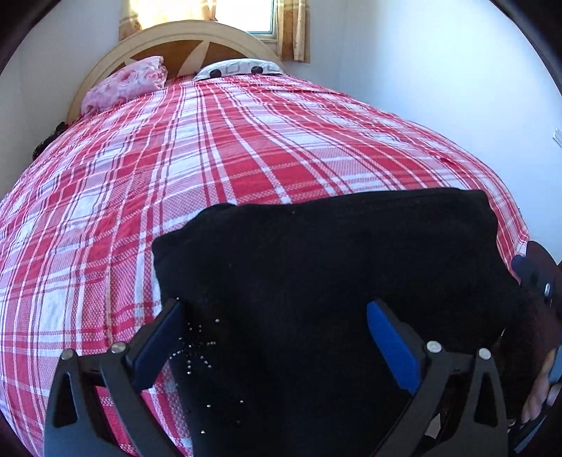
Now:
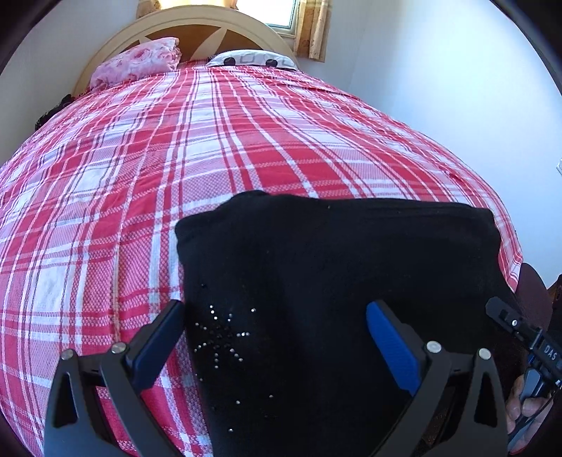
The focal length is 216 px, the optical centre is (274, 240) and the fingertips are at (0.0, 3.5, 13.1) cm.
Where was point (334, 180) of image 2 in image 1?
[308, 181]
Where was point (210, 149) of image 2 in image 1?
[190, 166]
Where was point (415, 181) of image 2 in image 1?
[400, 171]
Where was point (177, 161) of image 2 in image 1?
[160, 181]
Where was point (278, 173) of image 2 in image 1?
[251, 182]
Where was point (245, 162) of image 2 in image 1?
[221, 175]
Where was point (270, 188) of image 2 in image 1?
[242, 198]
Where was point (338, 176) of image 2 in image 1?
[313, 177]
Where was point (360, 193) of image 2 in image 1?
[337, 191]
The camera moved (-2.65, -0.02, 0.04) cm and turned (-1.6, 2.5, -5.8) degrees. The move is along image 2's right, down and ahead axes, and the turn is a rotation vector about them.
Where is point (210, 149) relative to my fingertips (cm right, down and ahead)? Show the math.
Match in image 1: (190, 166)
Lens distortion: too large to triangulate
Depth ≈ 22.7 cm
Right of the camera ≈ -7.5 cm
Down from the camera ≈ -10.5 cm
Offset = (right, down, depth) - fingertips = (-7.5, -10.5, 22.7) - (0.0, 3.5, 13.1) = (-7.5, -14.0, 9.6) cm
Between the fingers? no
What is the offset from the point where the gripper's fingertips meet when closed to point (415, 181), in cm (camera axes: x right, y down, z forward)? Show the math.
Match in image 1: (400, 171)
Lens distortion: too large to triangulate
Depth ≈ 21.5 cm
Right of the camera ≈ 17.1 cm
Down from the camera ≈ -7.1 cm
Offset = (right, down, depth) - fingertips = (17.1, -7.1, 21.5) - (0.0, 3.5, 13.1) = (17.1, -10.6, 8.4) cm
Between the fingers? no
